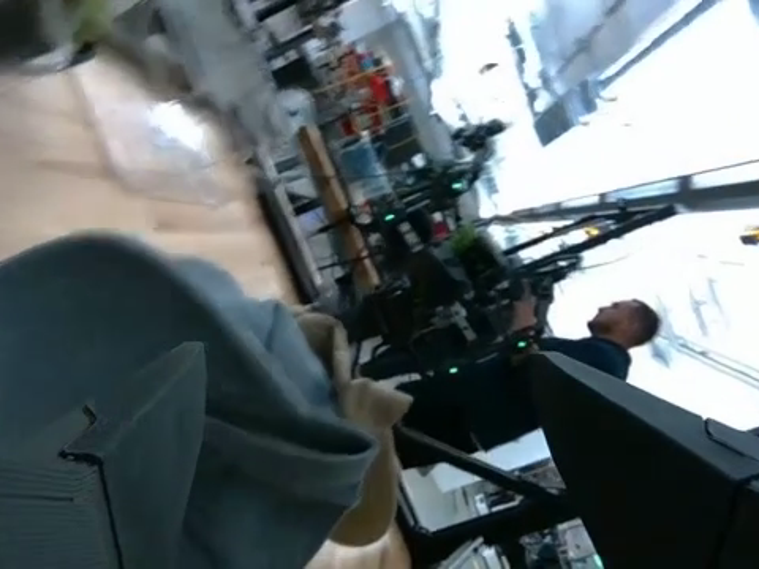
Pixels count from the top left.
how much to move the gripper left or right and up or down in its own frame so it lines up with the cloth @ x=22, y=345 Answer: It's 15.7 cm left and 4.5 cm down.
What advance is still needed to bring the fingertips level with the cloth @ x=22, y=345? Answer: Roughly 10.7 cm.
